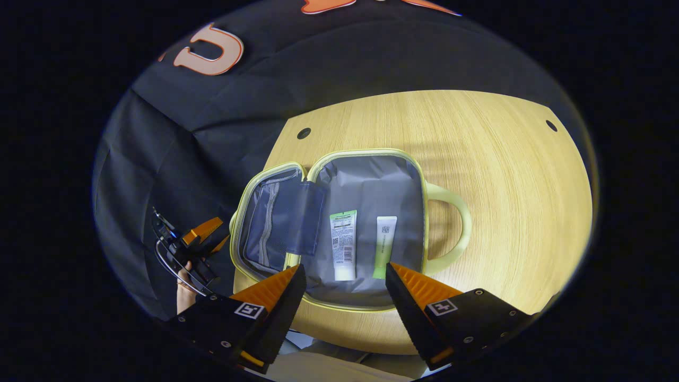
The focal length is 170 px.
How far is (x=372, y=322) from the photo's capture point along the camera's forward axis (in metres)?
0.220

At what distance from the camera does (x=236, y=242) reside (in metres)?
0.346

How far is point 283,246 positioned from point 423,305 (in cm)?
31.3

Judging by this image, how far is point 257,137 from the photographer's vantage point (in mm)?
650

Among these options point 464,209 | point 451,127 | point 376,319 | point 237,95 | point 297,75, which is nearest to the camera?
point 464,209

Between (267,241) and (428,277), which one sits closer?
(428,277)

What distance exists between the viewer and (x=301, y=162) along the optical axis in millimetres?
474

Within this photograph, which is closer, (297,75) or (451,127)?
(451,127)

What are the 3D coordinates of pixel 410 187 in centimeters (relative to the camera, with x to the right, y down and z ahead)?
(12.6, -1.6, 28.9)

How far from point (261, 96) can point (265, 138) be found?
245mm

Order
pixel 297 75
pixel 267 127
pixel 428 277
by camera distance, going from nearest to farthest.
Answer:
pixel 428 277, pixel 297 75, pixel 267 127

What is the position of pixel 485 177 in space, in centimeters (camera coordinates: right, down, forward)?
(28.1, -4.0, 24.2)

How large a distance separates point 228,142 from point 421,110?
76.5 cm

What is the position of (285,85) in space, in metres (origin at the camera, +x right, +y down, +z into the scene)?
(-0.170, -0.388, 0.405)

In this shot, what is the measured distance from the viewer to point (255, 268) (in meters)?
0.323

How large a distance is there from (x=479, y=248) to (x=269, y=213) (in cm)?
45.1

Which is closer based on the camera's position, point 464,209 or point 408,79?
point 464,209

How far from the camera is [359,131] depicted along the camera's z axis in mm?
423

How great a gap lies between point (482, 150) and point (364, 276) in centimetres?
37.2

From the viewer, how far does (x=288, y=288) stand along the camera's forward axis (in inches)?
4.09

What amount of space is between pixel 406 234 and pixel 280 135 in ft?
1.900

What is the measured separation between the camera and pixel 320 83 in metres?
0.405

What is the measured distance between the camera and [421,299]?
0.262 feet
